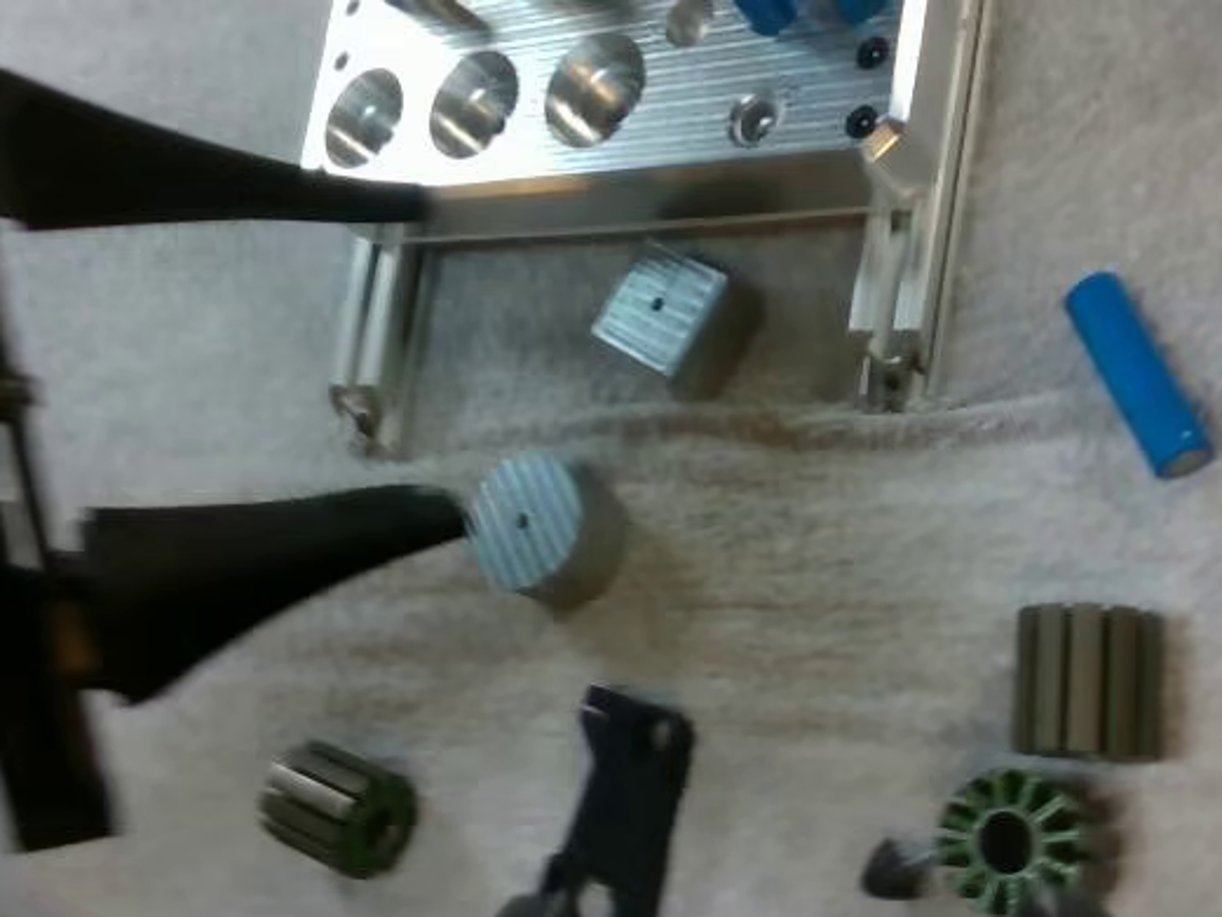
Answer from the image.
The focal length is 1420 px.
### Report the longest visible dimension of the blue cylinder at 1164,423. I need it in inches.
approximately 3 in

